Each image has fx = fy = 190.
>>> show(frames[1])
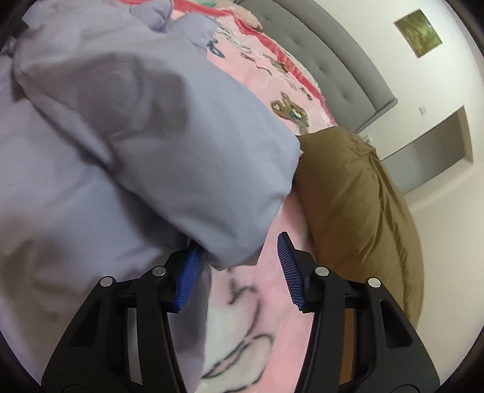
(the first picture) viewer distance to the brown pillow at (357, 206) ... 8 in.
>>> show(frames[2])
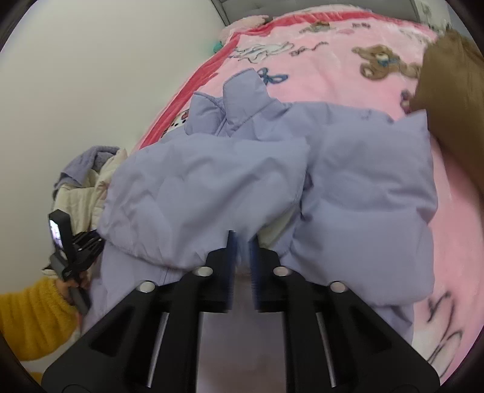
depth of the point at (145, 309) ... 2 in.
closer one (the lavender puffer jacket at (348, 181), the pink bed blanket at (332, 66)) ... The lavender puffer jacket.
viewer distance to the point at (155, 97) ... 32 in.
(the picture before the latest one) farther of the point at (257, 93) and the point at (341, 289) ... The point at (257, 93).
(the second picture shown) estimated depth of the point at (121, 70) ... 24 in.
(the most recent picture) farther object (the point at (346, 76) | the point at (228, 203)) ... The point at (346, 76).
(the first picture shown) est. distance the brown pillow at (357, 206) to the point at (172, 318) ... 9 in.
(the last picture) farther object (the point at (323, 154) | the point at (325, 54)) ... The point at (325, 54).
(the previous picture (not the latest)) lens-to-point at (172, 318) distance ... 4 in.
